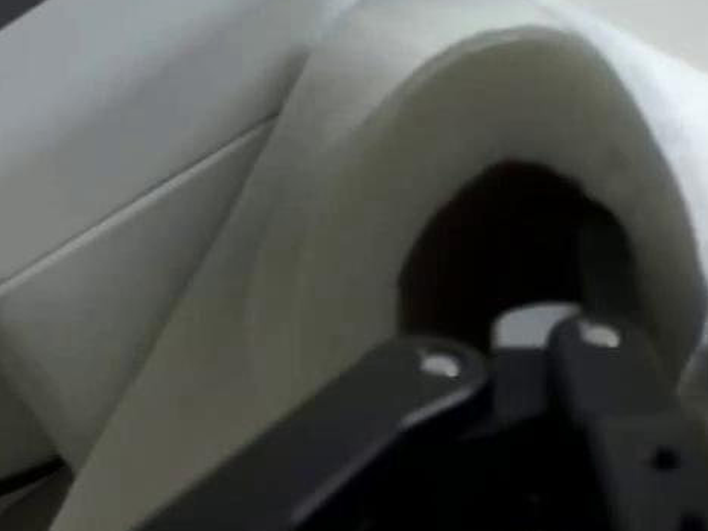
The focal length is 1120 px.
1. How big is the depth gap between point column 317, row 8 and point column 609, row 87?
1.4 inches.
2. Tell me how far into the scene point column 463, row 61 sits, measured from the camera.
6.4 inches.
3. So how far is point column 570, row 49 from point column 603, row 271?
1.3 inches.
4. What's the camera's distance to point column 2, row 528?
26.2 inches.
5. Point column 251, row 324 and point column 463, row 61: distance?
2.4 inches.
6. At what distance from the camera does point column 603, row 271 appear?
5.7 inches.
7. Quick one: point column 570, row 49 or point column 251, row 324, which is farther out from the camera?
Point column 251, row 324.
